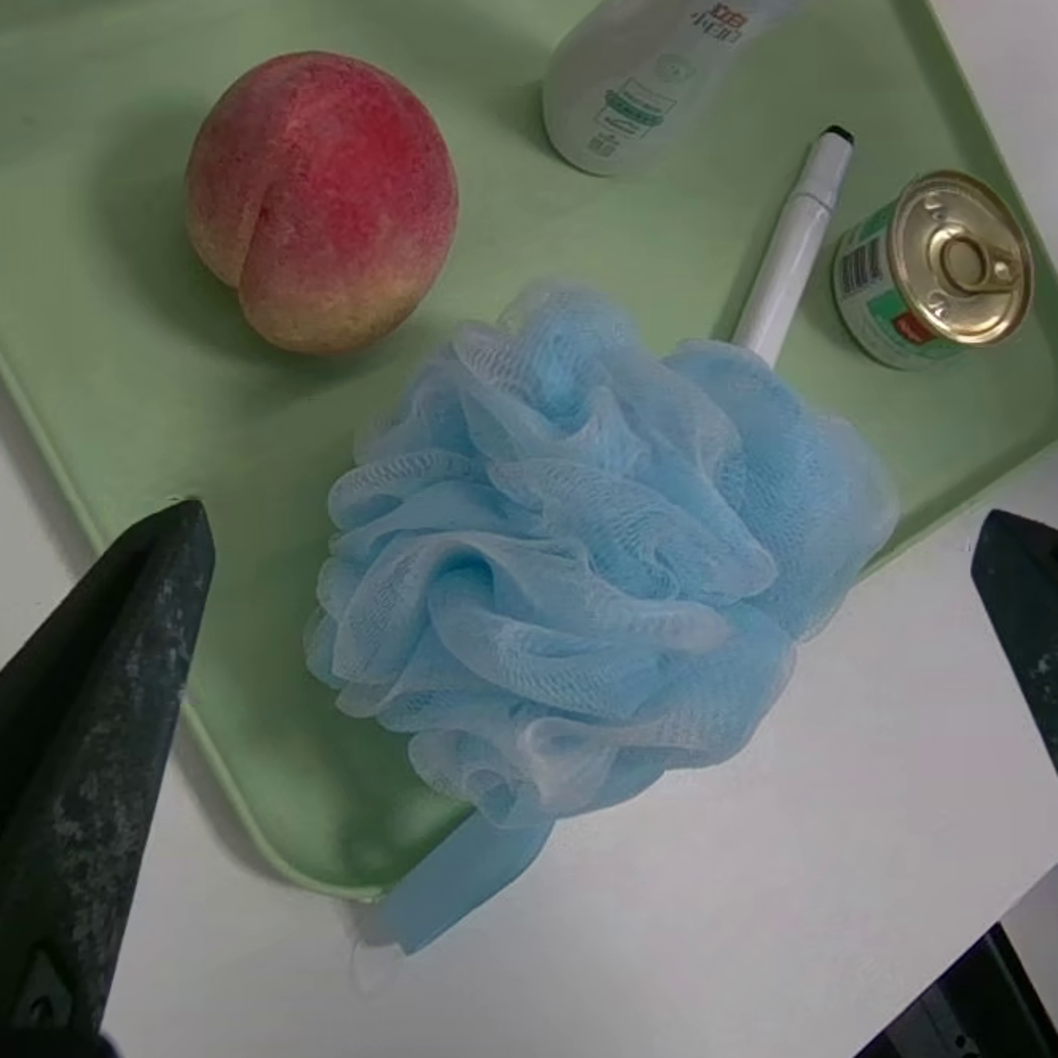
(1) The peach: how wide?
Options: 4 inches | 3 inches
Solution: 3 inches
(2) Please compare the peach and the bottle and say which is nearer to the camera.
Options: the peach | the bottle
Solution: the peach
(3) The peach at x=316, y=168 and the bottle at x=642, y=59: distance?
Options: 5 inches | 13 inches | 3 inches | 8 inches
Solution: 5 inches
